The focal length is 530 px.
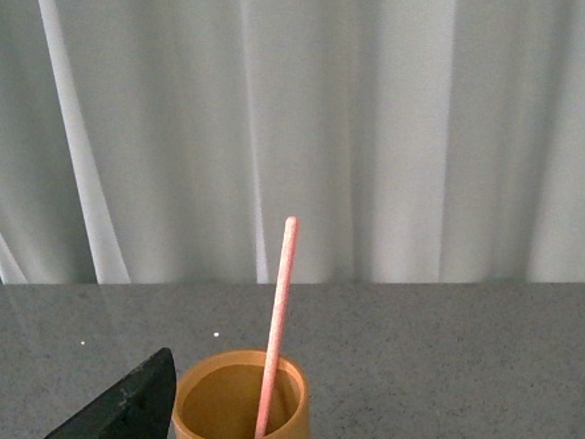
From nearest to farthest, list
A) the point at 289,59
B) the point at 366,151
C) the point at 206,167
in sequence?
the point at 289,59
the point at 366,151
the point at 206,167

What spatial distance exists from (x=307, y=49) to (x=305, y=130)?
3.23 inches

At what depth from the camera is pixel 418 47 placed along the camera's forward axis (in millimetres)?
511

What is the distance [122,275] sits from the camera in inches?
26.44

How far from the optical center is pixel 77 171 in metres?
0.597

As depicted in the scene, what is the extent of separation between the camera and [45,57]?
587 mm

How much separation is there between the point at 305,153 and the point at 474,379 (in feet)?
0.951

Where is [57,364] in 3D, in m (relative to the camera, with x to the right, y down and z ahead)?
(-0.238, 0.147, 0.550)

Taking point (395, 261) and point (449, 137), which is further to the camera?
point (395, 261)

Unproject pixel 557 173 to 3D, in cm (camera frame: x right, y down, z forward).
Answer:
(29.4, -5.2, 56.4)

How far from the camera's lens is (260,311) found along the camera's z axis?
0.607 meters

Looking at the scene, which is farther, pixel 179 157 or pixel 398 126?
pixel 179 157

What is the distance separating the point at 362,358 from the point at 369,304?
9.2 centimetres

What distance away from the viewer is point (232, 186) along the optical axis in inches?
25.02

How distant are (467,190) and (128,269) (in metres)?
0.416

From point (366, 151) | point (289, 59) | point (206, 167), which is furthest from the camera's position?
point (206, 167)

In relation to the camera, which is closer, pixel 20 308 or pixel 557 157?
pixel 557 157

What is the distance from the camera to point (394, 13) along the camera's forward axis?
1.665 feet

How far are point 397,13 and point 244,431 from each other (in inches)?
15.58

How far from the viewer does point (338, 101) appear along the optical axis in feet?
1.837

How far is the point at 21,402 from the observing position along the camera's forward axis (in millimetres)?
507

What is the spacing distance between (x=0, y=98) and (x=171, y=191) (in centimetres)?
19.9

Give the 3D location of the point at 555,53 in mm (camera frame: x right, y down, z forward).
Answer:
(263, -167, 515)
